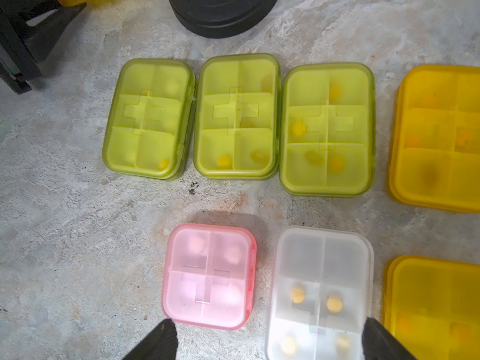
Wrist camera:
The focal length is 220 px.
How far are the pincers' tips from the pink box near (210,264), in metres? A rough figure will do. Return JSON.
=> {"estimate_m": 0.09}
